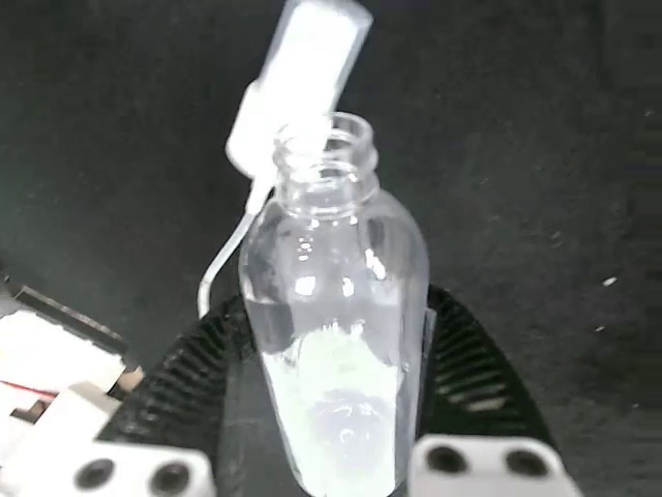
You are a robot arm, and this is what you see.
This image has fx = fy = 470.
<question>Is the spot at column 169, row 328 at a shallower depth than the spot at column 203, row 229?</question>
<answer>No</answer>
<question>hey which is further back, the spot at column 592, row 267 or the spot at column 77, row 369
Tell me briefly.</question>
<answer>It would be the spot at column 77, row 369.</answer>
<question>What's the depth to the spot at column 589, row 250 in mm? Tell me briefly.</question>
<answer>It's about 130 millimeters away.</answer>
<question>How far does the spot at column 348, row 114 lie from the point of view of this shot in mm? Tell me briefly.</question>
<answer>It's roughly 121 millimeters from the lens.</answer>
